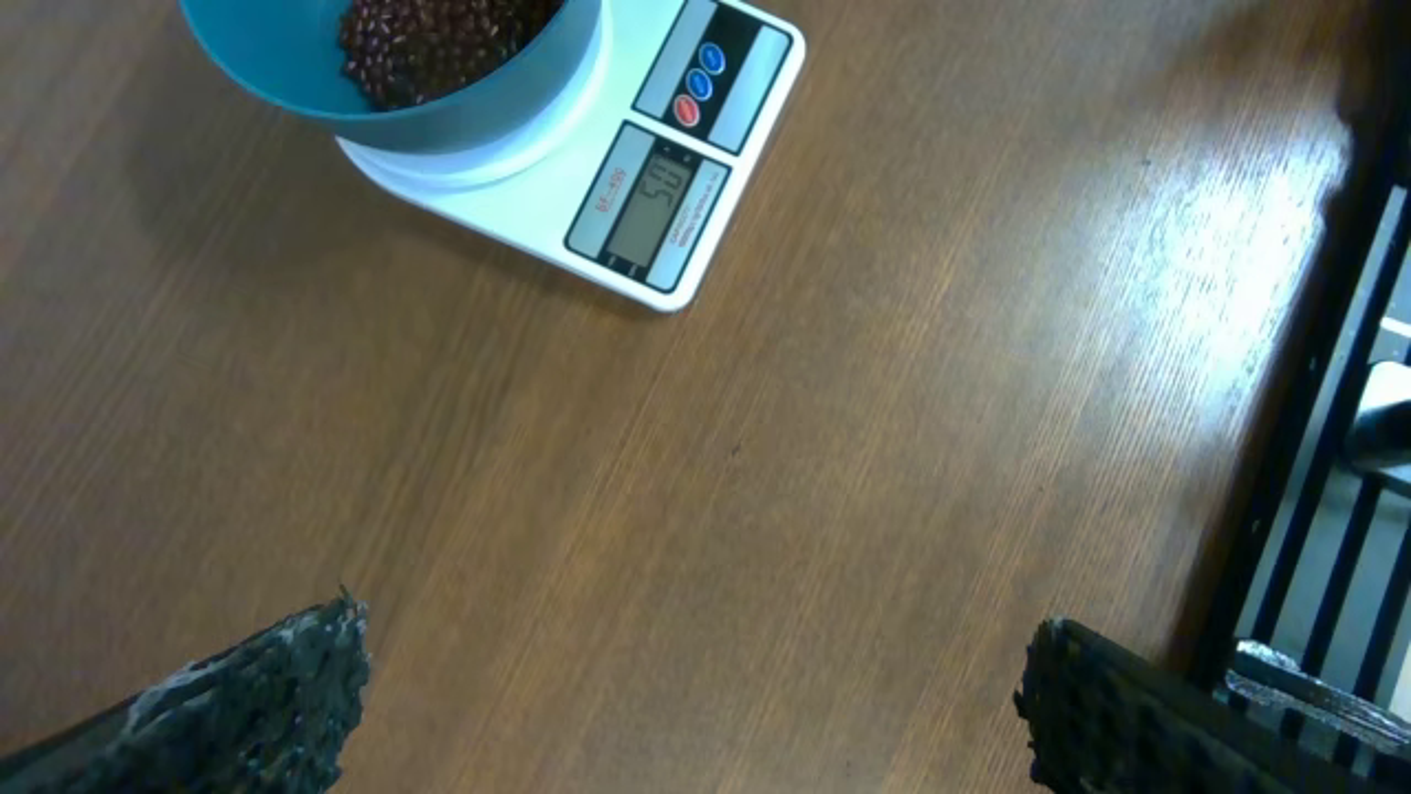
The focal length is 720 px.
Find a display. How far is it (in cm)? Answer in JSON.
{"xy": [664, 184], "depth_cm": 33.1}
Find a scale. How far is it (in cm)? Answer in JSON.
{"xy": [605, 188], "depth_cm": 33.0}
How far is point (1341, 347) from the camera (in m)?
0.294
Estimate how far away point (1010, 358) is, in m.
0.325
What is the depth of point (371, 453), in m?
0.340
